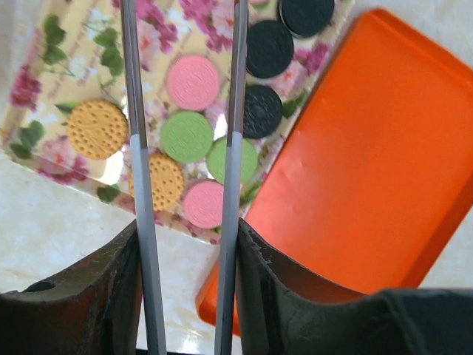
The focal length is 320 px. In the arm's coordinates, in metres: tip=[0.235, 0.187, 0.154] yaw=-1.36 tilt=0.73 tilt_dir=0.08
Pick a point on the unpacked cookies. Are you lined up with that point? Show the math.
Unpacked cookies: at (186, 137)
Spot straight below the gripper: (175, 181)
Offset right in the image ≈ 0.009 m
Offset up in the image ≈ 0.039 m
Image right, in the arm's axes = (cos(yaw), sin(yaw)) = (cos(-1.36), sin(-1.36)) = (0.209, -0.978)
Image up, in the arm's axes = (-sin(yaw), cos(yaw)) = (0.978, 0.209)
Move = offset right · image right + offset up · image up = 0.009 · (0.209, -0.978) + 0.039 · (0.978, 0.209) = (0.040, -0.001) m
New position = tip + move = (0.235, 0.187) + (0.040, -0.001) = (0.275, 0.186) m
Distance to move = √(0.040² + (-0.001)²) = 0.040 m
Lined up (within 0.02 m)? 0.040 ≥ 0.02, so no
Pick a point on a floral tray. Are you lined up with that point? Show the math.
Floral tray: at (77, 66)
Spot straight below the gripper: (175, 181)
Offset right in the image ≈ -0.078 m
Offset up in the image ≈ 0.093 m
Image right, in the arm's axes = (cos(yaw), sin(yaw)) = (cos(-1.36), sin(-1.36)) = (0.209, -0.978)
Image up, in the arm's axes = (-sin(yaw), cos(yaw)) = (0.978, 0.209)
Move = offset right · image right + offset up · image up = -0.078 · (0.209, -0.978) + 0.093 · (0.978, 0.209) = (0.075, 0.096) m
New position = tip + move = (0.235, 0.187) + (0.075, 0.096) = (0.310, 0.283) m
Distance to move = √(0.075² + 0.096²) = 0.122 m
Lined up (within 0.02 m)? 0.122 ≥ 0.02, so no
